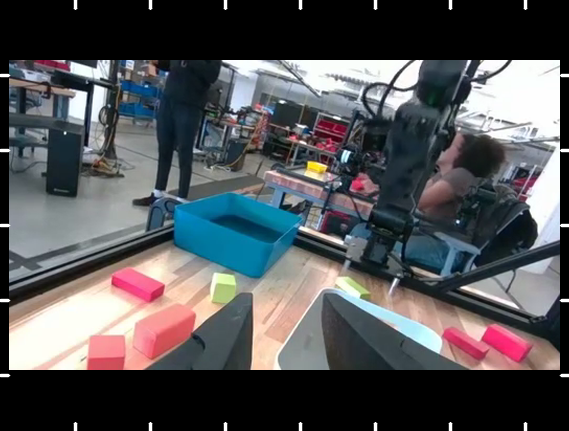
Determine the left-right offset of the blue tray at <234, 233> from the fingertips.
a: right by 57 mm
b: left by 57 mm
b
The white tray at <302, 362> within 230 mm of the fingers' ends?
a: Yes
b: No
b
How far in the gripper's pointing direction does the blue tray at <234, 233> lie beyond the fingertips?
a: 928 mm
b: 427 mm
b
